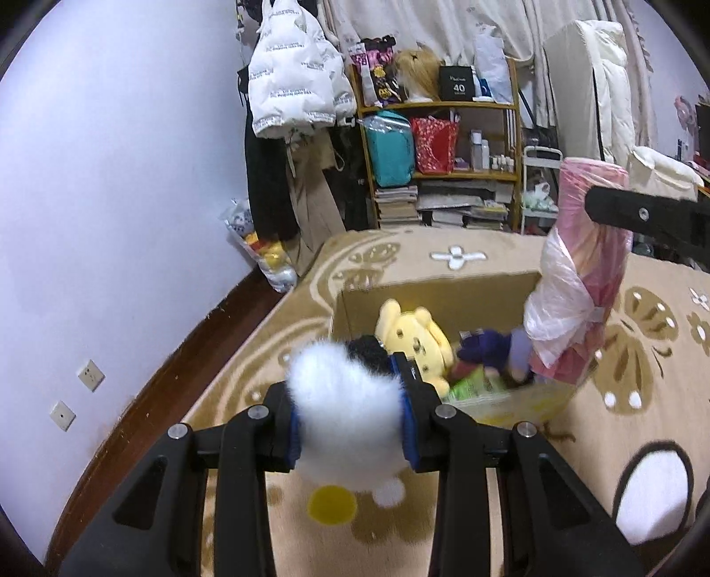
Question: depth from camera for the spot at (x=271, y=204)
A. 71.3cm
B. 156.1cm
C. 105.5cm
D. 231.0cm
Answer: C

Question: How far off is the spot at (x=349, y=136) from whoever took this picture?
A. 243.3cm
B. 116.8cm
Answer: B

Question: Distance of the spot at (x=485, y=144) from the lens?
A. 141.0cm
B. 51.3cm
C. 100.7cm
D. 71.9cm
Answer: C

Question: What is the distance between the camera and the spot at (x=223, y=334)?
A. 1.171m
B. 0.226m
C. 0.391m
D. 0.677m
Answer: A

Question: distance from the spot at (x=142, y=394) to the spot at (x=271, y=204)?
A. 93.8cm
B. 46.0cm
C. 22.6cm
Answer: A

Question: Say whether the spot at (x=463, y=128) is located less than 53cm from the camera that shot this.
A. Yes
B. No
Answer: B

